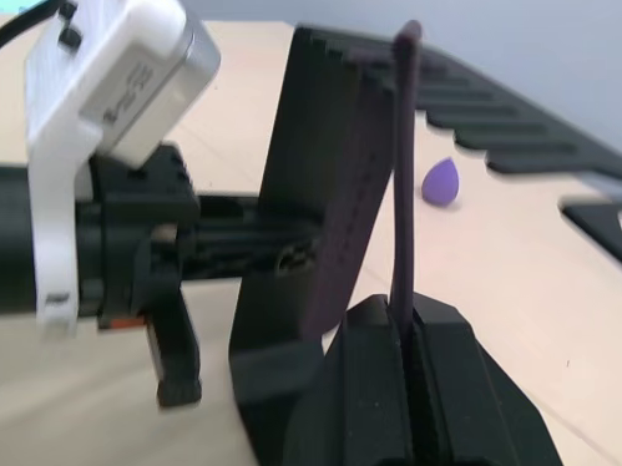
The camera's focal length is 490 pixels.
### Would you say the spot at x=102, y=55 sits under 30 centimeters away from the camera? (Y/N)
Y

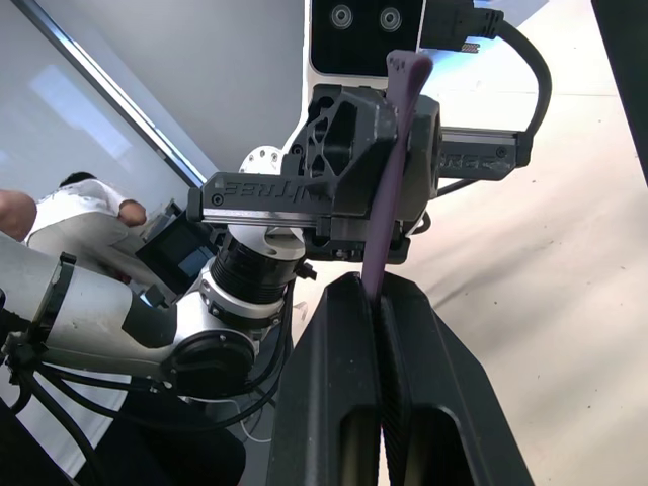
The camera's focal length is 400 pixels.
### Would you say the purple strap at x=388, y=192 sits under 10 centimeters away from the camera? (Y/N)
Y

